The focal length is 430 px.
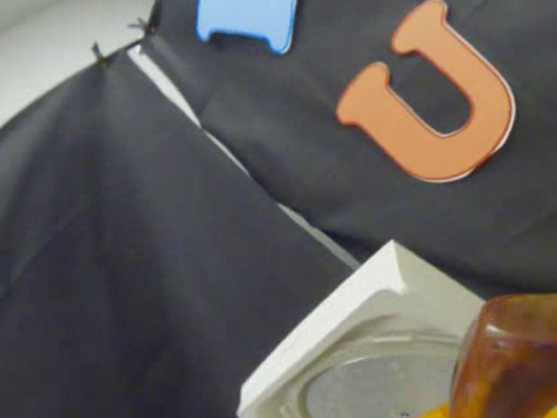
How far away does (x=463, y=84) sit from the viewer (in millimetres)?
606

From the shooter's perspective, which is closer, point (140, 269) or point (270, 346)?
point (270, 346)

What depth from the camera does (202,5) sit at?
0.946 metres

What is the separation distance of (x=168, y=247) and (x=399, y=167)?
583mm

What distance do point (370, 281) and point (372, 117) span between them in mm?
619

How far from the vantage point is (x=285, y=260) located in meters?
0.841

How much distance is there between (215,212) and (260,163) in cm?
18.3

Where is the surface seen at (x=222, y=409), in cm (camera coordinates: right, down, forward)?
(-21.5, 59.1, 104.4)

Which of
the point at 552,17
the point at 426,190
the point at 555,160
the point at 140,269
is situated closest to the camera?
the point at 552,17

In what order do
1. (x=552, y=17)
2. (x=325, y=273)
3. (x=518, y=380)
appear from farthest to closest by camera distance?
(x=325, y=273) > (x=552, y=17) > (x=518, y=380)

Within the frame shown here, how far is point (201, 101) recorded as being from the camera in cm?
110.8

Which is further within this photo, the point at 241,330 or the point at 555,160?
the point at 241,330

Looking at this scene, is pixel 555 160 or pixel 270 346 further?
pixel 270 346

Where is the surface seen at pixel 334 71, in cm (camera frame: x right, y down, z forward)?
(8.8, -29.7, 77.3)

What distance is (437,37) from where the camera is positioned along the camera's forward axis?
604 mm

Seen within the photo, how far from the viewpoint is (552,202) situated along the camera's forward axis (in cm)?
57.3

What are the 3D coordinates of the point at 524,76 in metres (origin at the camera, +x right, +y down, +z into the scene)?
(0.349, -0.240, 0.526)

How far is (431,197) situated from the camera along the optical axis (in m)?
0.740

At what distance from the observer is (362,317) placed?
197mm

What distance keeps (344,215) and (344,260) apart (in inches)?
4.29

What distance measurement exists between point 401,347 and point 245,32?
877mm

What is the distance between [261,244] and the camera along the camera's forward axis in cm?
85.9

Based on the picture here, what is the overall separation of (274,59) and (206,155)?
0.891 ft
